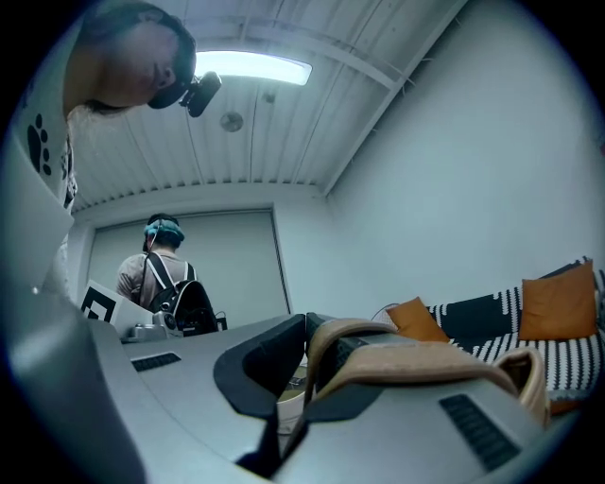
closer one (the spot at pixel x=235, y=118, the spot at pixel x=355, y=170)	The spot at pixel x=235, y=118.
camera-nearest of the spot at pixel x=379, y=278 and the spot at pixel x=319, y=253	The spot at pixel x=379, y=278.
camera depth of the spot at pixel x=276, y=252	8 ft.
